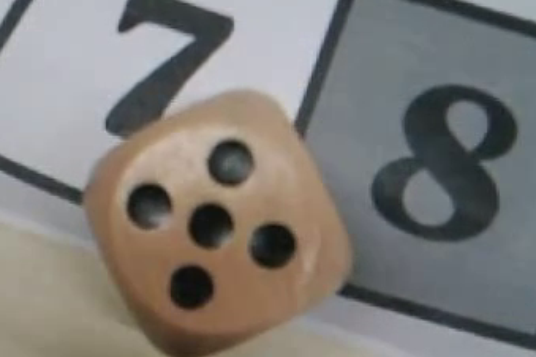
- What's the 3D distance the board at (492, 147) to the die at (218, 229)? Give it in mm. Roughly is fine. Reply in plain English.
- About 50 millimetres apart.
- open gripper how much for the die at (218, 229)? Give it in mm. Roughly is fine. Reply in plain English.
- 29 millimetres, roughly.
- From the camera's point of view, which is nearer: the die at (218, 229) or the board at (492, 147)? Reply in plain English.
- The die, I think.
